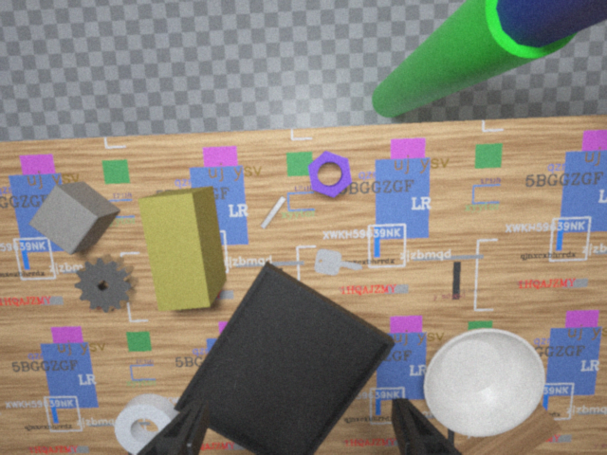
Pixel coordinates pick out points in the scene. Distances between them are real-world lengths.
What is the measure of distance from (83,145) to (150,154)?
2.63 inches

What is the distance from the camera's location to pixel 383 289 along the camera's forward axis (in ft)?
1.357

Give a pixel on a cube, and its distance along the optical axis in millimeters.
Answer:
(74, 216), 356 millimeters

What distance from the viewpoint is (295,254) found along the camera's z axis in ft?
1.338

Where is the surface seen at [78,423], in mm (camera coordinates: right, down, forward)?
(-262, 228, 453)

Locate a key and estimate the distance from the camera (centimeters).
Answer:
[332,262], 40.5 centimeters

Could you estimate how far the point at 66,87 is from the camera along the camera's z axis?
39.27 inches

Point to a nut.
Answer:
[330,188]

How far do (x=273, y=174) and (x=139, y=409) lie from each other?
294mm

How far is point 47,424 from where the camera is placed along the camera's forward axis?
0.454m

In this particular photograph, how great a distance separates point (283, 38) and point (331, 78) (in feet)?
0.502

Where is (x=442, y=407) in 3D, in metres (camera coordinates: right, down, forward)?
(0.148, 0.192, 0.415)

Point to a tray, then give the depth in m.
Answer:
(285, 367), 0.430 m

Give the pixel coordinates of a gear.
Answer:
(106, 282)

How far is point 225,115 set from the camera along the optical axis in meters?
1.003

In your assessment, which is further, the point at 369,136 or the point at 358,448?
the point at 358,448

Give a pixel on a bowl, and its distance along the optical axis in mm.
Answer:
[484, 382], 428 mm

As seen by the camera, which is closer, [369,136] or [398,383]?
[369,136]

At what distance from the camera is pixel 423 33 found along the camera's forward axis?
0.956m

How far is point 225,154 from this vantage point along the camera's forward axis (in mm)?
389

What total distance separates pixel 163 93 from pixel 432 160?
2.712 feet

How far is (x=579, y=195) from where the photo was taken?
0.390 metres

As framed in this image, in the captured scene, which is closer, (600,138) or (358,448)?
(600,138)
